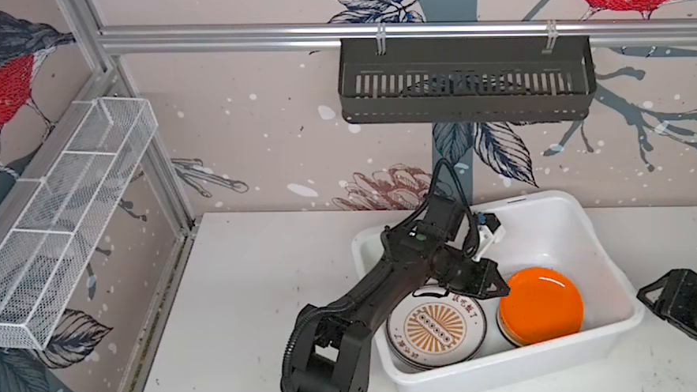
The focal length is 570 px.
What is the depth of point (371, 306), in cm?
71.4
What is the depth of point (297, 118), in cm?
109.9
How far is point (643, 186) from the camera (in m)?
1.23
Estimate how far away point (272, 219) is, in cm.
126.8
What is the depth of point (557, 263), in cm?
114.3
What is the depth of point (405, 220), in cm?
90.2
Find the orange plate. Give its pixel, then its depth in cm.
(539, 303), 102.6 cm
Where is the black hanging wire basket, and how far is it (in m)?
(396, 83), 0.955 m
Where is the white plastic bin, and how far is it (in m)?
(557, 229), 1.119 m
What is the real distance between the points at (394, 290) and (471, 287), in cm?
23.4
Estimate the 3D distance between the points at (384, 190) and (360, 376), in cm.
62.9
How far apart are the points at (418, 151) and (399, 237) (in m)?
0.37
